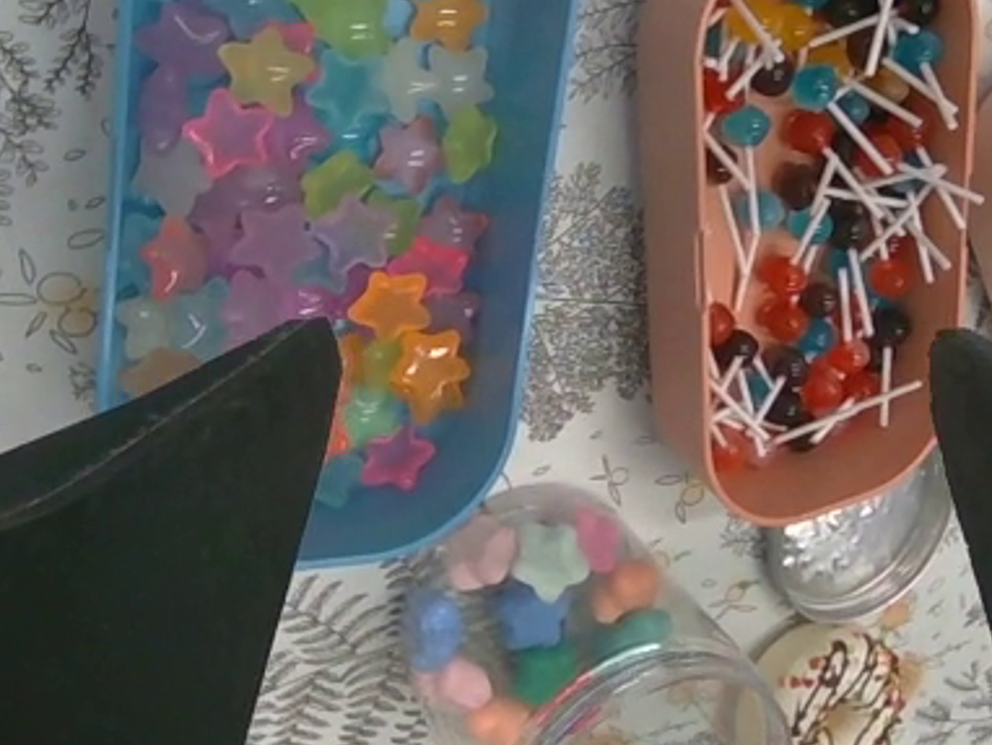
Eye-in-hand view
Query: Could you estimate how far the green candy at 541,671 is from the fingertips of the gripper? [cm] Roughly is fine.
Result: 16 centimetres
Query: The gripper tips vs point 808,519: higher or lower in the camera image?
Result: higher
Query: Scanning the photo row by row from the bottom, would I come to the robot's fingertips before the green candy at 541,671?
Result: no
